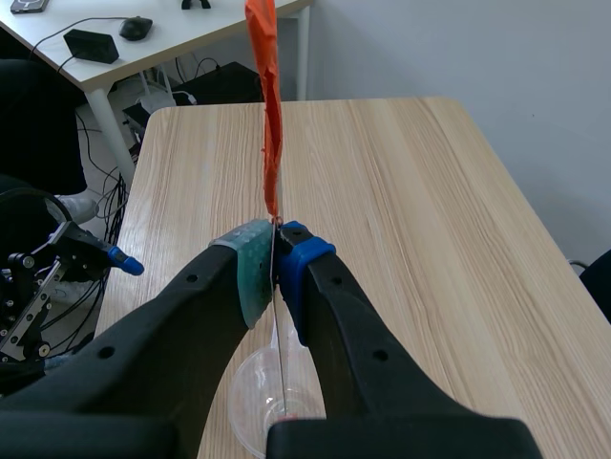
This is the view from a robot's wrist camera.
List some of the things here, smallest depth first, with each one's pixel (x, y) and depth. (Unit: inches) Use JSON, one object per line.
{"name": "clear plastic cup", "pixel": [261, 396], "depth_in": 15.0}
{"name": "black rectangular box", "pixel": [81, 44], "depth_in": 29.8}
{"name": "black computer mouse", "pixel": [136, 28], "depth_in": 33.2}
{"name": "white desk", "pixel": [175, 32], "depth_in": 35.3}

